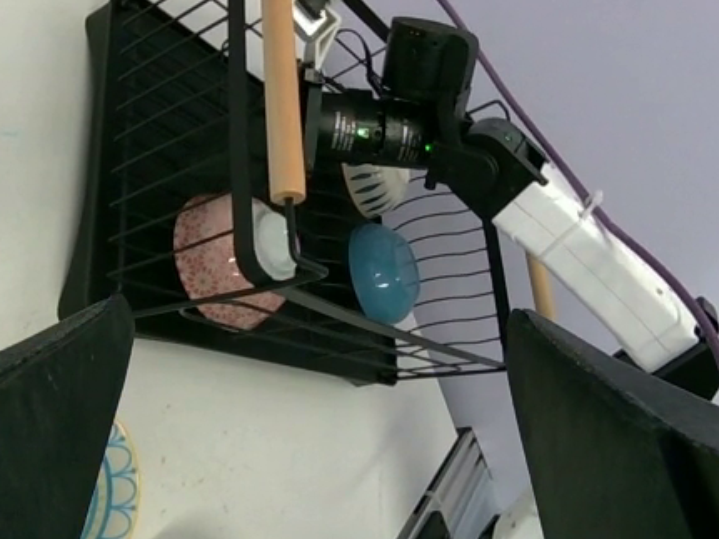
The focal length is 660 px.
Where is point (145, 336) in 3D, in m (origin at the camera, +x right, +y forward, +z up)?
(-0.163, 0.497, -0.051)

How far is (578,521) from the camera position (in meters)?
0.105

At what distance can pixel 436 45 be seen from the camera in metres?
0.489

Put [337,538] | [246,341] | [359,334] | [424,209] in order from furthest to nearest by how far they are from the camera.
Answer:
[424,209] → [359,334] → [337,538] → [246,341]

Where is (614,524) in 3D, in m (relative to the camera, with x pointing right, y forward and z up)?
(0.035, 0.091, -0.035)

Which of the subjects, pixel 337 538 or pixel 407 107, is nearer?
pixel 407 107

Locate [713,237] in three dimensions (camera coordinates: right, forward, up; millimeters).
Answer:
(432, 804, 39)

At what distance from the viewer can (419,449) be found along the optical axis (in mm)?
867

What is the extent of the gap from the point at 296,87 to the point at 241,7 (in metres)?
0.103

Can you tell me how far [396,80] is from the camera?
1.682ft

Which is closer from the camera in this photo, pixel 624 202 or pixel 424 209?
pixel 624 202

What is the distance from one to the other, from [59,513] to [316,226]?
23.89 inches

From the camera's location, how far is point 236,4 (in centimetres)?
42.2

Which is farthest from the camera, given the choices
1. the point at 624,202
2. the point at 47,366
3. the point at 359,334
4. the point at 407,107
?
the point at 624,202

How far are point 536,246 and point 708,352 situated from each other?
0.149 meters

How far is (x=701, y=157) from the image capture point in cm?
78.4

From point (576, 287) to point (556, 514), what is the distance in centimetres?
45.0

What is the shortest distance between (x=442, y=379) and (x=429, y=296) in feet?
0.453

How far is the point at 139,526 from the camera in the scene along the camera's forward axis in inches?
18.82

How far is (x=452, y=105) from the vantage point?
50.9 cm

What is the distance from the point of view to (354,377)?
72.0cm

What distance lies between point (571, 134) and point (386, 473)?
482 millimetres
